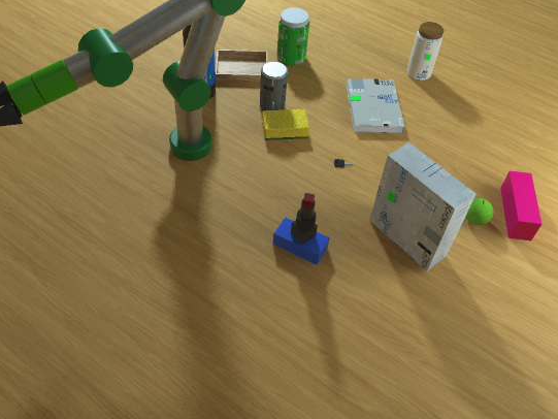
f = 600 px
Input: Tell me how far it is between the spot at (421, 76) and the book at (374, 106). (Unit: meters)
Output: About 0.20 meters.
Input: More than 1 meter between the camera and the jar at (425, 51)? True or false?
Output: true
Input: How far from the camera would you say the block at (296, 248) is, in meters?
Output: That's 1.25 meters.
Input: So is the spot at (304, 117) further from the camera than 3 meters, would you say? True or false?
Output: false
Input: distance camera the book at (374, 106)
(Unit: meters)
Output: Its depth is about 1.54 meters.
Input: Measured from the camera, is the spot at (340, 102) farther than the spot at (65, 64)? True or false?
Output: true
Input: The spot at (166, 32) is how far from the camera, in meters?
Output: Looks like 1.13 meters.
